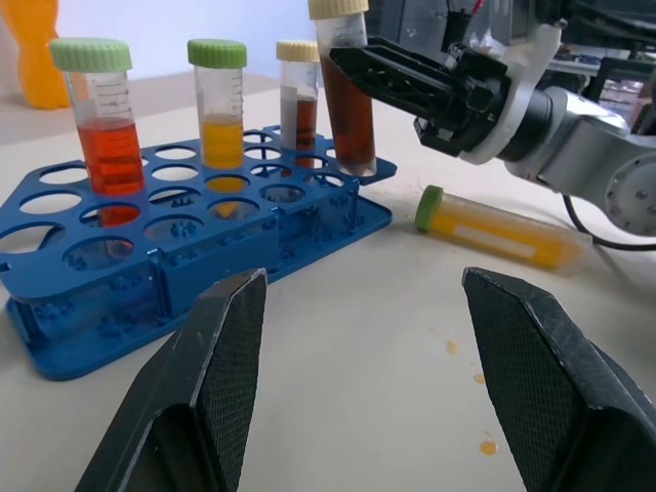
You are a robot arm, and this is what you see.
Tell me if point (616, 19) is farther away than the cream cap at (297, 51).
No
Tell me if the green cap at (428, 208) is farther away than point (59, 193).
Yes
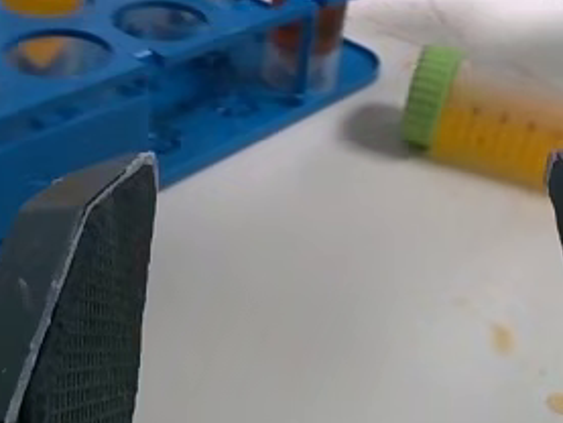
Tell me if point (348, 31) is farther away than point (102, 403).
Yes
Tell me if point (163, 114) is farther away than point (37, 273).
Yes
